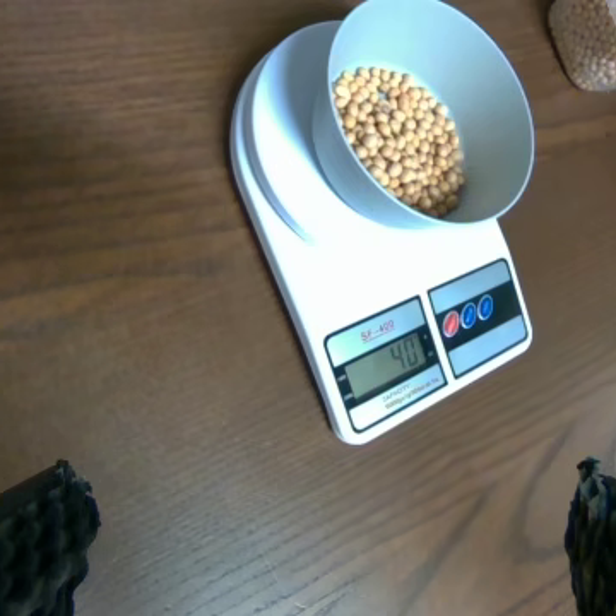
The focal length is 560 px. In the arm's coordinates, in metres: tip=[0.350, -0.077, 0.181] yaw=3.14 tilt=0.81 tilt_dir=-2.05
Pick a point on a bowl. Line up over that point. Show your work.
Bowl: pixel (413, 36)
Going straight down, the gripper lands at: (156, 467)
Offset right in the image ≈ 0.103 m
Offset up in the image ≈ 0.223 m
Image right, in the arm's axes = (cos(yaw), sin(yaw)) = (cos(3.14), sin(3.14)) = (-1.000, 0.002)
Image up, in the arm's axes = (-sin(yaw), cos(yaw)) = (-0.002, -1.000)
Move = offset right × image right + offset up × image up = 0.103 × (-1.000, 0.002) + 0.223 × (-0.002, -1.000) = (-0.103, -0.223) m
Goal = tip + move = (0.350, -0.077) + (-0.103, -0.223) = (0.247, -0.300) m
Length of the move = √((-0.103)² + (-0.223)²) = 0.246 m
Lined up to begin with (within 0.02 m)? 0.246 ≥ 0.02, so no
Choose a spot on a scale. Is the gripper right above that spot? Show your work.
Scale: pixel (402, 296)
Going straight down, the gripper lands at: (156, 467)
Offset right in the image ≈ 0.123 m
Offset up in the image ≈ 0.093 m
Image right, in the arm's axes = (cos(yaw), sin(yaw)) = (cos(3.14), sin(3.14)) = (-1.000, 0.002)
Image up, in the arm's axes = (-sin(yaw), cos(yaw)) = (-0.002, -1.000)
Move = offset right × image right + offset up × image up = 0.123 × (-1.000, 0.002) + 0.093 × (-0.002, -1.000) = (-0.123, -0.093) m
Goal = tip + move = (0.350, -0.077) + (-0.123, -0.093) = (0.227, -0.170) m
Length of the move = √((-0.123)² + (-0.093)²) = 0.154 m
Lined up (within 0.02 m)? 0.154 ≥ 0.02, so no
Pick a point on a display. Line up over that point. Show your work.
Display: pixel (397, 358)
Going straight down, the gripper lands at: (156, 467)
Offset right in the image ≈ 0.122 m
Offset up in the image ≈ 0.058 m
Image right, in the arm's axes = (cos(yaw), sin(yaw)) = (cos(3.14), sin(3.14)) = (-1.000, 0.002)
Image up, in the arm's axes = (-sin(yaw), cos(yaw)) = (-0.002, -1.000)
Move = offset right × image right + offset up × image up = 0.122 × (-1.000, 0.002) + 0.058 × (-0.002, -1.000) = (-0.122, -0.058) m
Goal = tip + move = (0.350, -0.077) + (-0.122, -0.058) = (0.228, -0.135) m
Length of the move = √((-0.122)² + (-0.058)²) = 0.135 m
Lined up to begin with (within 0.02 m)? 0.135 ≥ 0.02, so no
